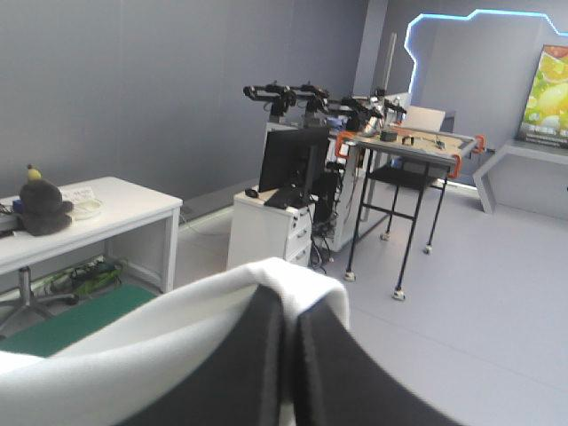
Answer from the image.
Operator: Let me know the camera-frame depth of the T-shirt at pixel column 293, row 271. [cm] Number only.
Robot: 11
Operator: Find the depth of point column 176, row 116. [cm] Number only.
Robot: 321
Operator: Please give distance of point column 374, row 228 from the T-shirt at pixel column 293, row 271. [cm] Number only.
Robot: 381
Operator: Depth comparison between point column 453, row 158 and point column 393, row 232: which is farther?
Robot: point column 393, row 232
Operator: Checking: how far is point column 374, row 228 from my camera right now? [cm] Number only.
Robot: 383
